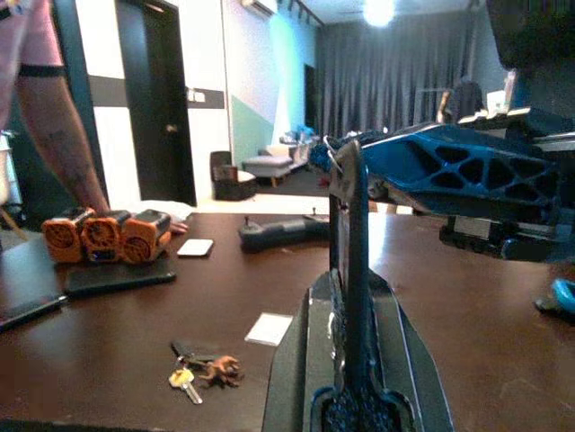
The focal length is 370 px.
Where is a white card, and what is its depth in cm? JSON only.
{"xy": [194, 247], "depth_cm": 71.1}
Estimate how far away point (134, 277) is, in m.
0.57
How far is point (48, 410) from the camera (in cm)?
32.6
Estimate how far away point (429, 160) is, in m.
0.10
